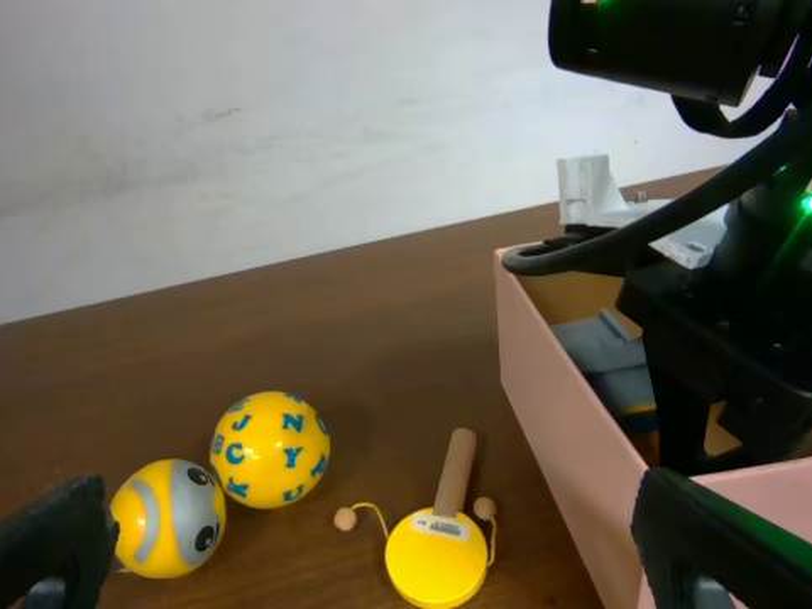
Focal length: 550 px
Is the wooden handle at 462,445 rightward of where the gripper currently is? Yes.
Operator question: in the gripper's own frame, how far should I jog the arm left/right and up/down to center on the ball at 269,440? Left 5.6 cm, then down 11.4 cm.
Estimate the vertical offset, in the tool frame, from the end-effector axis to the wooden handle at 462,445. Down 13.8 cm.
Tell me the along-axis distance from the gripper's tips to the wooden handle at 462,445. 17.6 cm.
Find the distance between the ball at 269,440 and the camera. 28.1 cm.
